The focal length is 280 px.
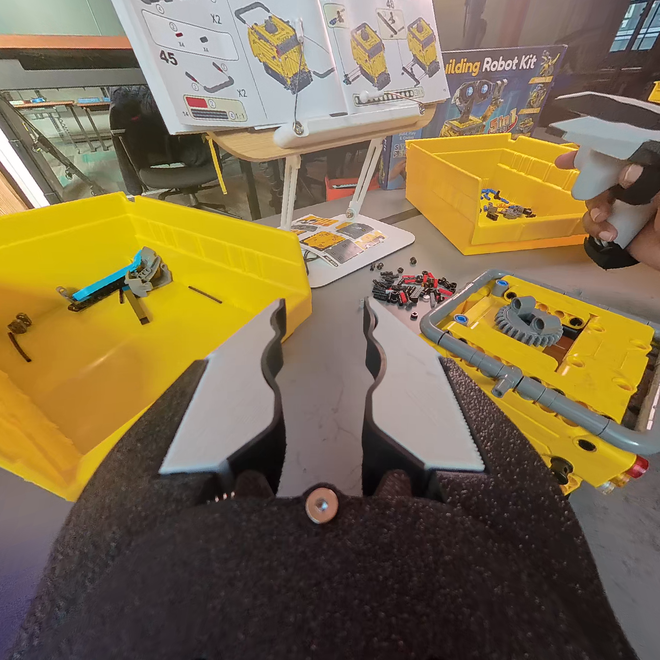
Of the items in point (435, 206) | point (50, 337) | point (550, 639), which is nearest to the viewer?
point (550, 639)

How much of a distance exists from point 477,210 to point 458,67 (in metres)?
0.37

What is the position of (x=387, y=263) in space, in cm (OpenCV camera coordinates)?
(8.3, -9.5, 39.5)

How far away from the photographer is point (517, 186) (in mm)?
525

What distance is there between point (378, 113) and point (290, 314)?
0.25 meters

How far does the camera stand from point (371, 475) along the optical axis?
0.18 meters

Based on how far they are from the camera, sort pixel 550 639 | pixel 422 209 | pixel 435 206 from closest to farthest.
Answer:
1. pixel 550 639
2. pixel 435 206
3. pixel 422 209

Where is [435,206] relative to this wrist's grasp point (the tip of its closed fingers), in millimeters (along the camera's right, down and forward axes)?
(174, -190, 306)

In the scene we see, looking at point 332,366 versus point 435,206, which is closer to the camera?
point 332,366

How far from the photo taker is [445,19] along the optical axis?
515 mm

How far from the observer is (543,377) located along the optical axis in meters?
0.12

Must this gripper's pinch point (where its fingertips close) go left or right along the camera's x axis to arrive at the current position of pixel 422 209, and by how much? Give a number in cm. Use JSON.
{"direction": "right", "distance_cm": 17.3}

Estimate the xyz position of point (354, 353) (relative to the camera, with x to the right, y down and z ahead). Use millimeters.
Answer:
(24, 23, 270)

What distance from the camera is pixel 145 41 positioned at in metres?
0.19

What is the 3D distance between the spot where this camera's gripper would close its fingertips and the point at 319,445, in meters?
0.11

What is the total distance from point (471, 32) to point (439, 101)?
1.049 feet

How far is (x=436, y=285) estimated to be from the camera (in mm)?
345

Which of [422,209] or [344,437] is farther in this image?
[422,209]

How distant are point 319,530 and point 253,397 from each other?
0.04 m

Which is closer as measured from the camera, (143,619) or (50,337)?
(143,619)

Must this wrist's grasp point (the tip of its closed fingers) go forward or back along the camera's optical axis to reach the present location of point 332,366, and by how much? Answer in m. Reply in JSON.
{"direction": "forward", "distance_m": 0.107}

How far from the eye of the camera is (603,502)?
170mm

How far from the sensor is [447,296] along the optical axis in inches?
12.95

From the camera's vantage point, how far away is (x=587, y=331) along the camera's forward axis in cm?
13.6

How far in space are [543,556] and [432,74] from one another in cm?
48.9

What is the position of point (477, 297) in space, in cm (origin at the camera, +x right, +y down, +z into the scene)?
(8.9, -2.0, 16.7)

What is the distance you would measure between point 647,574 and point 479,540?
19.5cm
